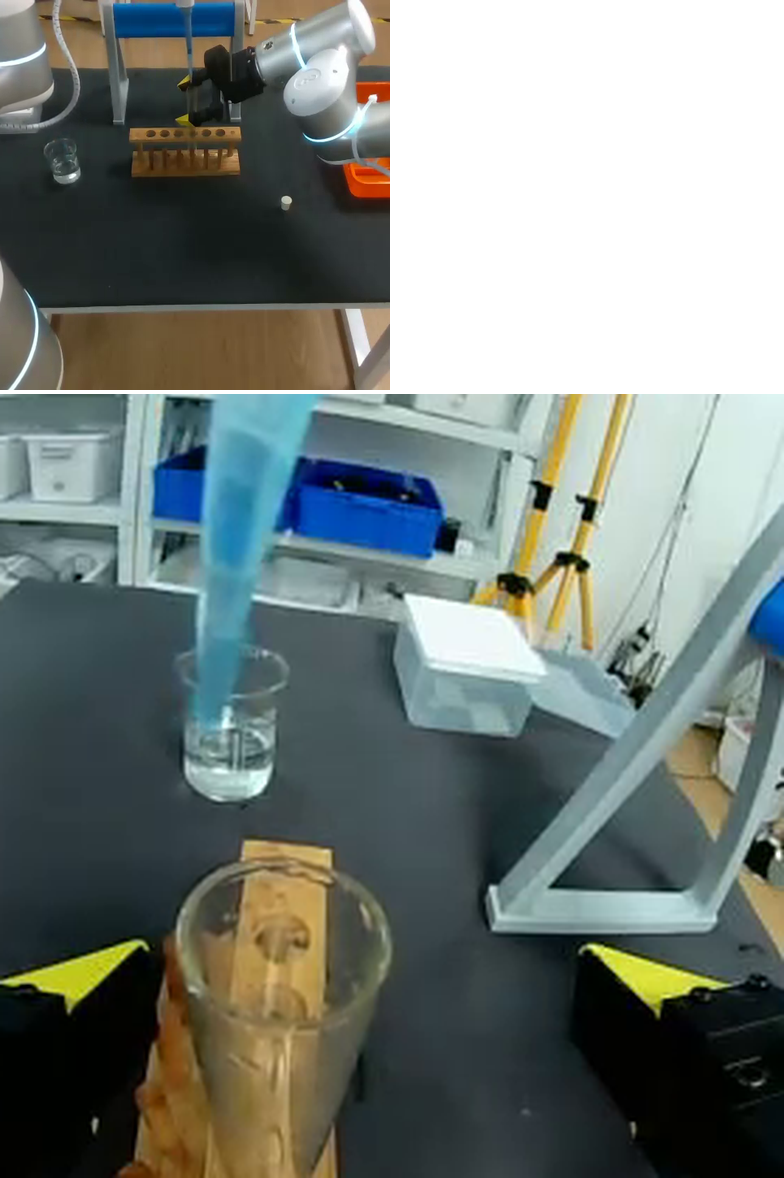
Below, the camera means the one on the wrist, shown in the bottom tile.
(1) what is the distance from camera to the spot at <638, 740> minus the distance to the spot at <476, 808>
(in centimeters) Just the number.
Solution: -15.4
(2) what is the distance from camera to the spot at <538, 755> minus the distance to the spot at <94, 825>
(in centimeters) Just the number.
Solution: 16.1
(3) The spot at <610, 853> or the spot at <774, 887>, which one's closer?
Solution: spot at <610, 853>
